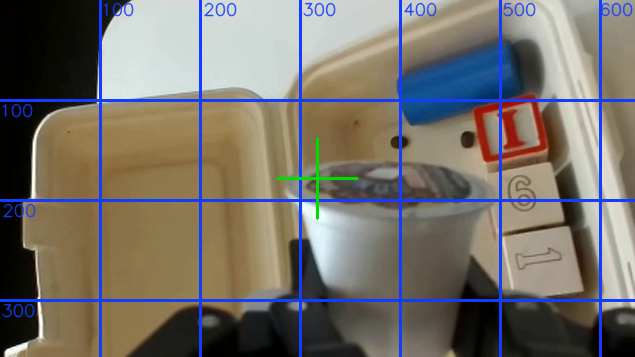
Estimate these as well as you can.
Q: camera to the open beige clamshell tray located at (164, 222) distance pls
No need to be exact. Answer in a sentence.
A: Judging by eye, the open beige clamshell tray located at (164, 222) is 0.36 m from the camera.
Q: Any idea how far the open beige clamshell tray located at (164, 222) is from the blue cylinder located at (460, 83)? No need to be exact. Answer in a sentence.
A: Taking depth into account, the open beige clamshell tray located at (164, 222) and the blue cylinder located at (460, 83) are 0.19 m apart.
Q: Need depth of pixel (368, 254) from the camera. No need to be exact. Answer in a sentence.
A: Measured from the camera, pixel (368, 254) is 0.13 m away.
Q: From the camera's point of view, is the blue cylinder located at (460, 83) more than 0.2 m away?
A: yes
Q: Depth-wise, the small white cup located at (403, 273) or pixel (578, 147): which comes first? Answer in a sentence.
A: Depth-wise, of the small white cup located at (403, 273) and pixel (578, 147), the nearer is the small white cup located at (403, 273).
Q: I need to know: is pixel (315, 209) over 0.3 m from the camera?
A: no
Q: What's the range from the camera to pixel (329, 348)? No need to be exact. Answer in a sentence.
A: Pixel (329, 348) is at a depth of 0.10 m.
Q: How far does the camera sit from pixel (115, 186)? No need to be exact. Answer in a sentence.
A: Pixel (115, 186) appears at a camera distance of 0.37 m.
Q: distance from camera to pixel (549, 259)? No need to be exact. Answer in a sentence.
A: In this image, the depth of pixel (549, 259) is roughly 0.29 m.
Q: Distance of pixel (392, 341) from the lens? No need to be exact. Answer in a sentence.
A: The distance between the lens and pixel (392, 341) is 0.14 m.
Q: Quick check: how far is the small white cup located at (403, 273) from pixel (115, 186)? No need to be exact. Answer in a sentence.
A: As the crow flies, the small white cup located at (403, 273) to pixel (115, 186) is 0.28 m.
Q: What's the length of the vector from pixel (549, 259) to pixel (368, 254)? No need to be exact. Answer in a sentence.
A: Pixel (368, 254) lies at a distance from pixel (549, 259) of about 0.18 m.
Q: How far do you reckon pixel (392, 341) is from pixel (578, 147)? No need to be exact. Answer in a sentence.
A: As the crow flies, pixel (392, 341) to pixel (578, 147) is 0.18 m.
